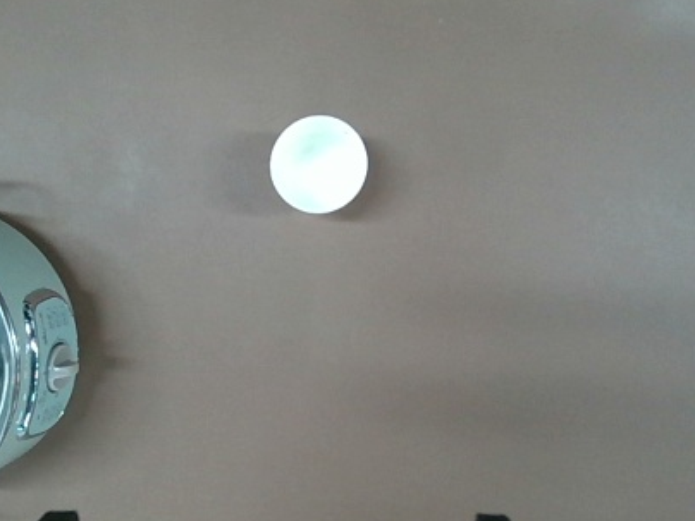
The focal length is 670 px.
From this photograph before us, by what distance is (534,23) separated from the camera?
0.62 metres

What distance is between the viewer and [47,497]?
0.62m

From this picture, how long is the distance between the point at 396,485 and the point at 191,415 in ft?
0.68

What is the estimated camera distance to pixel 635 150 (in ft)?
2.05

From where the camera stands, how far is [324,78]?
0.61 m

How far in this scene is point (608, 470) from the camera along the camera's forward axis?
0.63 meters

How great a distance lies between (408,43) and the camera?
2.022 feet

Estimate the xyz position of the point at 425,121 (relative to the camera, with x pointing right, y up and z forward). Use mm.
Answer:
(71, 126, 619)

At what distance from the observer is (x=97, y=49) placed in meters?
0.61

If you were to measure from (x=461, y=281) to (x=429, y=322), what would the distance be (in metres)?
0.05

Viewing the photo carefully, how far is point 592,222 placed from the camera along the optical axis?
626 millimetres

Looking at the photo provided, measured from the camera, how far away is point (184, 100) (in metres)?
0.61

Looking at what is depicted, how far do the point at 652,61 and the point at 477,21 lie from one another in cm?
16.4

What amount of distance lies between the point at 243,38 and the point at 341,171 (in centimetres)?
17.2

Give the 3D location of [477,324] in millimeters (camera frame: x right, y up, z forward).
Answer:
(120, -60, 625)

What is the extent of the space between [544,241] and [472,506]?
260 millimetres

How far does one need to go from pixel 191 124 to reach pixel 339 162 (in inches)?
6.31

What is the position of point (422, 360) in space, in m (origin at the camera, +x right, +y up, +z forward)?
(0.070, -0.094, 0.625)
